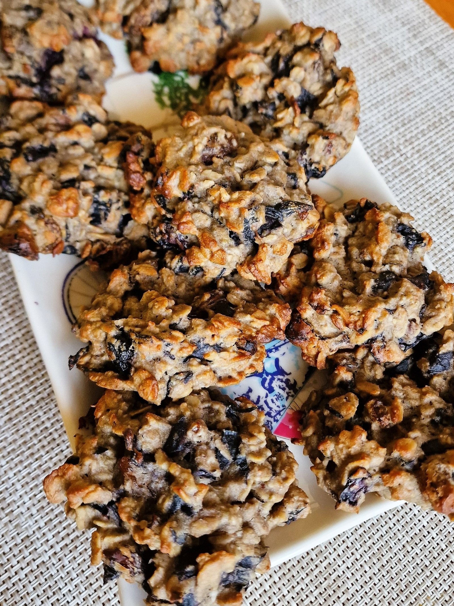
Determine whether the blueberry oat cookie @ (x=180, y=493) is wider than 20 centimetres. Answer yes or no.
No

